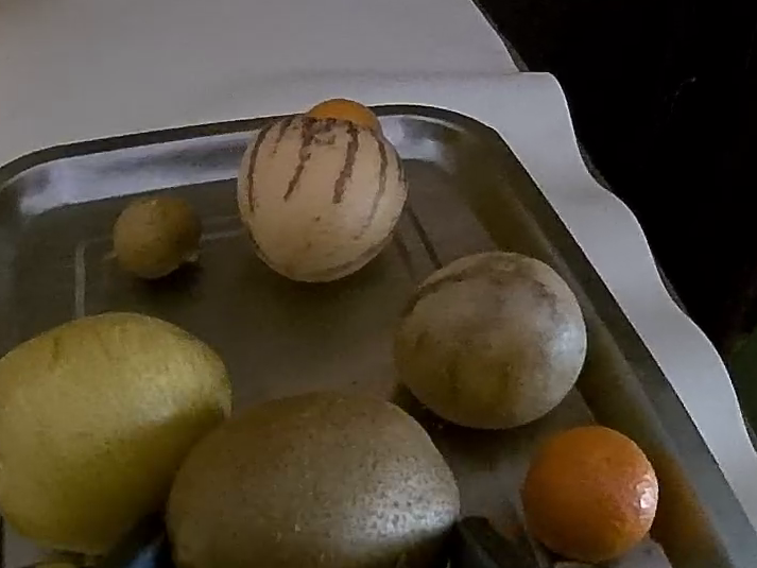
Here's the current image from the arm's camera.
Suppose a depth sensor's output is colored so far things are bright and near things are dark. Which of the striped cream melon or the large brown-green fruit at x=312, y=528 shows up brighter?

The striped cream melon

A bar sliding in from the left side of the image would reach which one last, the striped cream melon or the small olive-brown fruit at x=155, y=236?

The striped cream melon

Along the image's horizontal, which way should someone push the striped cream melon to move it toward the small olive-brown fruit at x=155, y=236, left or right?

Left

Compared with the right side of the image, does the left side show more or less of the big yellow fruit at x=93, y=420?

More

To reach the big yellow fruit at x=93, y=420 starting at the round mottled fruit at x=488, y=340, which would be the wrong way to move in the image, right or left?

Right

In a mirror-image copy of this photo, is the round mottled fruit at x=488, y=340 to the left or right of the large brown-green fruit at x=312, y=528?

Left

